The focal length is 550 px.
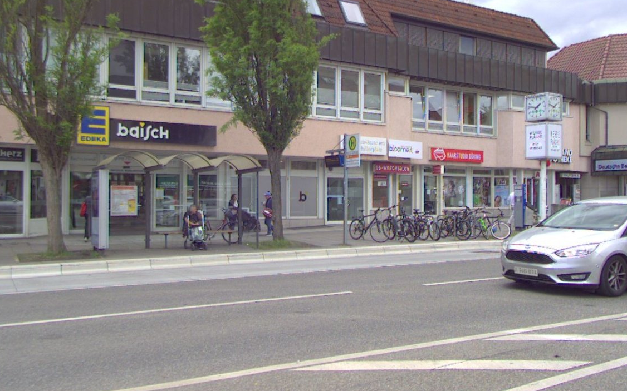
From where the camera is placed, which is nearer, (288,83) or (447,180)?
(288,83)

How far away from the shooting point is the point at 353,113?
973 inches

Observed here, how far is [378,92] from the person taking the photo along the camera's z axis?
2548 centimetres

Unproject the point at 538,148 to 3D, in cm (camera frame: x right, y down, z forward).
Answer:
(863, -175, 2166)

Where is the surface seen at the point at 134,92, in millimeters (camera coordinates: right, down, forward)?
(-6521, -3597, 19569)

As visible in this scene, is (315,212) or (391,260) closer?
(391,260)

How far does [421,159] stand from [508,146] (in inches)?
229

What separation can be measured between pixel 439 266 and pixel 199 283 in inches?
198

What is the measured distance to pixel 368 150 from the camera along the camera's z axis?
24.9 metres

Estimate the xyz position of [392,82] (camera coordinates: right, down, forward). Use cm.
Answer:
(403, -562, 2850)

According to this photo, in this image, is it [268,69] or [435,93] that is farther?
[435,93]

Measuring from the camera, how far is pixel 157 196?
21.9m

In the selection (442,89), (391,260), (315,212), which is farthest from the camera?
(442,89)

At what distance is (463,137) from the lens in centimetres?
2977

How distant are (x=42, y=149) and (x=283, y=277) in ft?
26.1

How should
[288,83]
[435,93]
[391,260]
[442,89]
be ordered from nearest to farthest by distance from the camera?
[391,260] < [288,83] < [442,89] < [435,93]

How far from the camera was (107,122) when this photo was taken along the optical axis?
18.8 metres

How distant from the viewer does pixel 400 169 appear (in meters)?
28.6

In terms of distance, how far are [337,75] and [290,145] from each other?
3.93 meters

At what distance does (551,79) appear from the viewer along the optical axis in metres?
32.3

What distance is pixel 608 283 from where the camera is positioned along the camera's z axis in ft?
28.9

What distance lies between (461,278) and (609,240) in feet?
7.49

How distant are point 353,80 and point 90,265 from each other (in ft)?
58.5
